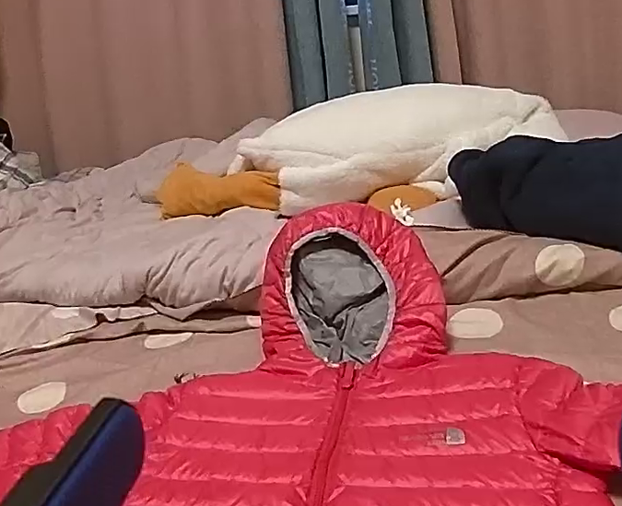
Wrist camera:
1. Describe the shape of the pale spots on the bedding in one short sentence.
The pale spots are rounded, looking like circles or ovals.
2. Tell me how far into the scene the grey duvet @ (91, 240) sits, measured from the camera. Report lengths in centimetres.
Depth: 100.8 cm.
3. Please report how much more distance separates the camera from the spot at (450, 187) than from the spot at (26, 401). Report lengths in centimetres.
About 21.4 cm.
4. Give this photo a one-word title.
Jacket
5. Which is the far one, the spot at (46, 305) or the navy garment @ (570, 189)?
The spot at (46, 305), it's more distant.
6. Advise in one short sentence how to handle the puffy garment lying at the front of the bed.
Grip its soft fabric gently and lift it slowly so that the thin shell doesn't snag or tear.
